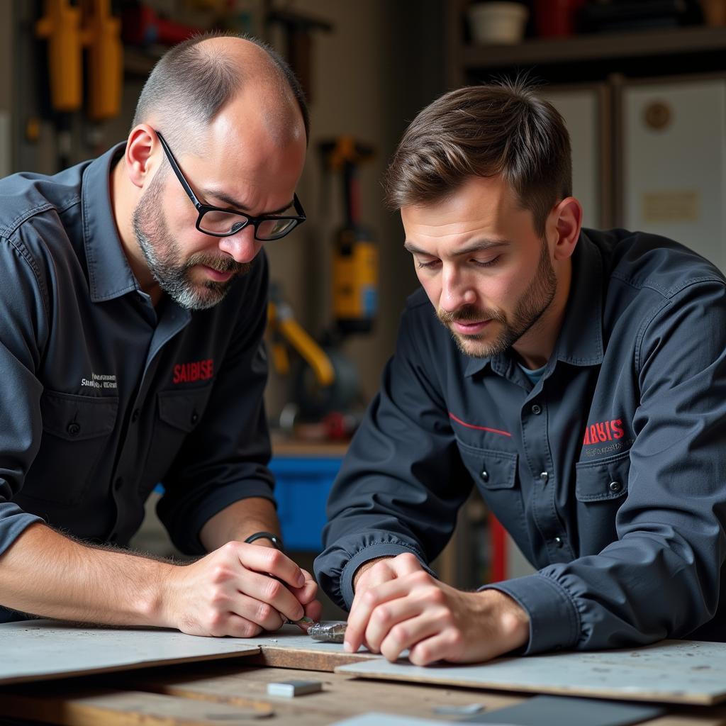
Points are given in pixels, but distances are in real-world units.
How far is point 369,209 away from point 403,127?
1.55ft

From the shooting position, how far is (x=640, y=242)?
1.63 meters

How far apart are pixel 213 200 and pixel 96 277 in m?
0.23

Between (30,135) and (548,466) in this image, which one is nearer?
(548,466)

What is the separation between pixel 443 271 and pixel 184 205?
0.39m

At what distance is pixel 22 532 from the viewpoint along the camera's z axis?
133 centimetres

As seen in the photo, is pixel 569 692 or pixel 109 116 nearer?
pixel 569 692

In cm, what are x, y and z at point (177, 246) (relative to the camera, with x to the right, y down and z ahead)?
(-27, -17, 157)

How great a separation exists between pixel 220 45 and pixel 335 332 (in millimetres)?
2732

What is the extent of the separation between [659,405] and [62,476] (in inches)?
34.0

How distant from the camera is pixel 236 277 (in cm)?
165

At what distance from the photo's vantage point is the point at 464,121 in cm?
149

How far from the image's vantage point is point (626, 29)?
12.5 feet

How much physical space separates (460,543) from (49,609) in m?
2.60

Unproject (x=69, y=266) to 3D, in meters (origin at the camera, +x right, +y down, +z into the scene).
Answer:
(-0.43, -0.14, 1.55)

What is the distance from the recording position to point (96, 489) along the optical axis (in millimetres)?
1649

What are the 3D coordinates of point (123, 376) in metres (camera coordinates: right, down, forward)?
(-0.37, 0.02, 1.65)

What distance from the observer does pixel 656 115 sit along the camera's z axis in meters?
3.79

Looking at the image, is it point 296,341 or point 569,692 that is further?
point 296,341

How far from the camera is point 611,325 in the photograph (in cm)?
155

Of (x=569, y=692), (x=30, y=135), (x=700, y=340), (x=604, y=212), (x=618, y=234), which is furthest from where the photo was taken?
(x=604, y=212)

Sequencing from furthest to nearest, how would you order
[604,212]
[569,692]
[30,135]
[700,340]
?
[604,212] → [30,135] → [700,340] → [569,692]

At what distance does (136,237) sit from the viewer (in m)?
1.64
